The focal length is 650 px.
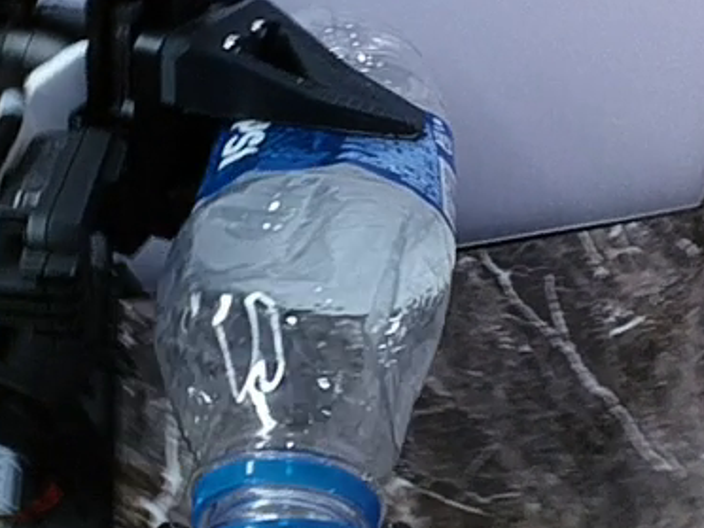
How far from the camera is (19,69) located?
0.19 metres

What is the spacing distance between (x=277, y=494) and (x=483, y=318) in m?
0.50

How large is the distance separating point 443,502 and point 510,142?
34.7cm

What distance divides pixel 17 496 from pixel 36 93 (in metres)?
0.39

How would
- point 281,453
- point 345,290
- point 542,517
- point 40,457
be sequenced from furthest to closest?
point 542,517 > point 40,457 > point 345,290 > point 281,453

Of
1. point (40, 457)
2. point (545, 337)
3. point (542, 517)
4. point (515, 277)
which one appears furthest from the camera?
point (515, 277)

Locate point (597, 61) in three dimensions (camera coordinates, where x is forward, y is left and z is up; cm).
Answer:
(58.1, -24.2, 19.2)

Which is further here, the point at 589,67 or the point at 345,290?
the point at 589,67

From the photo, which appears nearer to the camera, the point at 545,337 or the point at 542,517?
the point at 542,517

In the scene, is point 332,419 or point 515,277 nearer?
point 332,419

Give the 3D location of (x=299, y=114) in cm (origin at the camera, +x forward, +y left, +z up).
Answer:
(16.1, 1.3, 3.8)

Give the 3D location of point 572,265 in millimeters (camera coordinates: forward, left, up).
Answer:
(618, -218, -4)

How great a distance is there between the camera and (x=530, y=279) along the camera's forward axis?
606mm

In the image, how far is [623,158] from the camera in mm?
673

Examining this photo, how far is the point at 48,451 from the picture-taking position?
0.39 m

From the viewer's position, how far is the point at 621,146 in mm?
660

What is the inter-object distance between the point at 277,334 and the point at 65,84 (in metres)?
0.11

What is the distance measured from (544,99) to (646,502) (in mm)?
373

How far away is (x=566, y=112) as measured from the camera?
612 millimetres

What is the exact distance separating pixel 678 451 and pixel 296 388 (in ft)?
1.53

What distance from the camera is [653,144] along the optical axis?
673mm

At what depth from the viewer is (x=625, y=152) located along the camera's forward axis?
2.187ft

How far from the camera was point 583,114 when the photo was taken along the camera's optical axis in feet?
2.03
